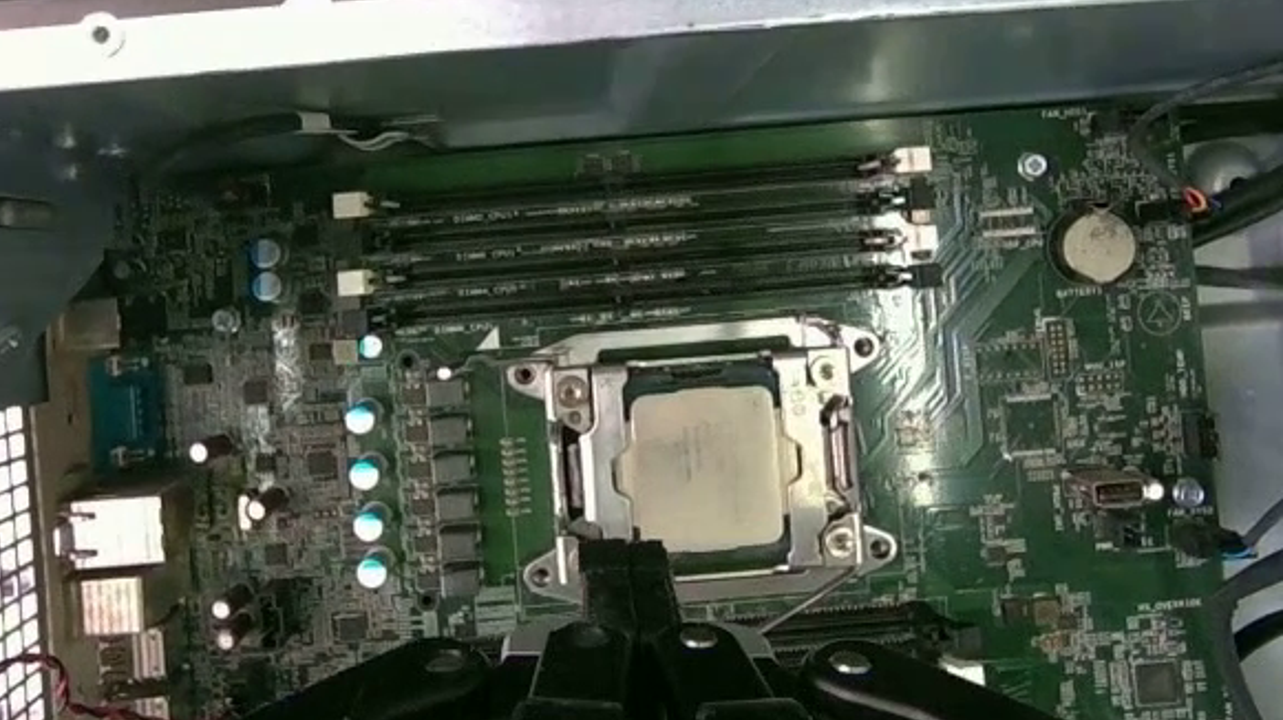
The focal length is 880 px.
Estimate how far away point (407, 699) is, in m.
0.102
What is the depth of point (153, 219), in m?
0.244
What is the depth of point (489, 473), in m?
0.242
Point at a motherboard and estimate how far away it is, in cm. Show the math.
Location: (877, 367)
Opposite edges: (102, 471), (1211, 425)
Apparent span = √((1211 − 102)² + (471 − 425)²) = 1110 px
Real span ≈ 30.1 cm
Depth = focal length × real span / apparent span = 880 × 30.1 / 1110 = 23.9 cm
